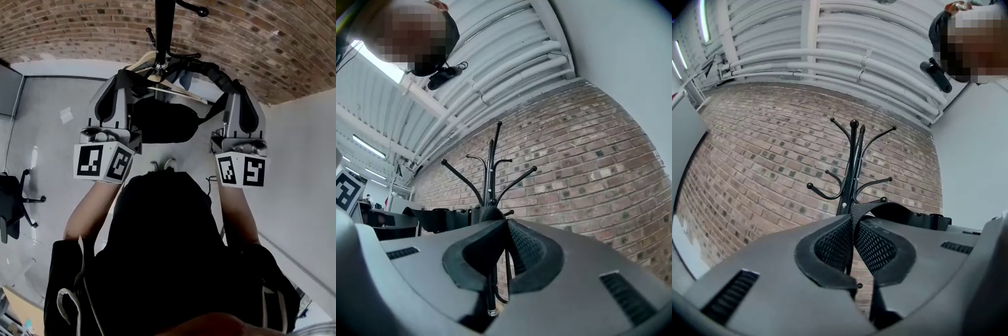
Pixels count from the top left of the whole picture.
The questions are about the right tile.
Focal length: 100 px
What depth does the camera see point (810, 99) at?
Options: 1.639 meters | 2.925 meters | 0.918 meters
0.918 meters
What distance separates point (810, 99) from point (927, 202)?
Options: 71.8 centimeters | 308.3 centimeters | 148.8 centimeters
148.8 centimeters
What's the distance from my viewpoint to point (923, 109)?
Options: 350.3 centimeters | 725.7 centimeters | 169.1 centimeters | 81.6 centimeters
81.6 centimeters
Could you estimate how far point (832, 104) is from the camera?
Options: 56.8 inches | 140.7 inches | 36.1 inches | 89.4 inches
36.1 inches
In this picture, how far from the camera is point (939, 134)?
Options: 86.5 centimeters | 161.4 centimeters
86.5 centimeters
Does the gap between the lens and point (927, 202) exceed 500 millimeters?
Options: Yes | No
Yes
